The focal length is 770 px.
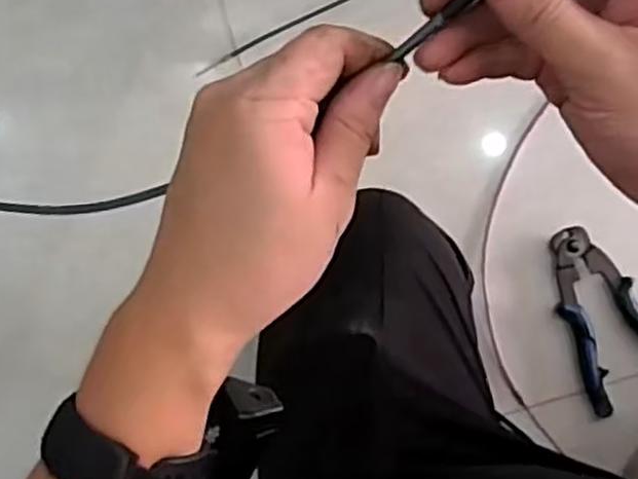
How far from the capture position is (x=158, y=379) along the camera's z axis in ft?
0.94

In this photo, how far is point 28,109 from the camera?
85.6 centimetres

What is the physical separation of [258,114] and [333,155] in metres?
0.04

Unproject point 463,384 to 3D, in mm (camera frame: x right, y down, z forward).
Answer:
(108, 107, 575)

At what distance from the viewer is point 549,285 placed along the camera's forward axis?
31.10 inches

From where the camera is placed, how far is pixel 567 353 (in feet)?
2.57

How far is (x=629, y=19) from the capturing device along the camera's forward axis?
10.39 inches

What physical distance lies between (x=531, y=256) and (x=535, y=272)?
0.057ft

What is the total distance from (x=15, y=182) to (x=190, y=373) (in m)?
0.66

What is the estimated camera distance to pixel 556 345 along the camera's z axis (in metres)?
0.79

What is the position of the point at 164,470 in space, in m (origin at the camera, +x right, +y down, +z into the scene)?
(-0.059, 0.088, 0.300)

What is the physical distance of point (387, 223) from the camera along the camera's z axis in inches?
25.68

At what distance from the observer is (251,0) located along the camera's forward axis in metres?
0.85

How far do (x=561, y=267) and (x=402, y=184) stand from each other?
187mm

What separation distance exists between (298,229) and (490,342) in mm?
561

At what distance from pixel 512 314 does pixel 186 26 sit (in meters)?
0.47

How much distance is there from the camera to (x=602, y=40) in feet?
0.84

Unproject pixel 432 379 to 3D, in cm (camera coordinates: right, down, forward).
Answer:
(8.2, 10.1, 56.1)
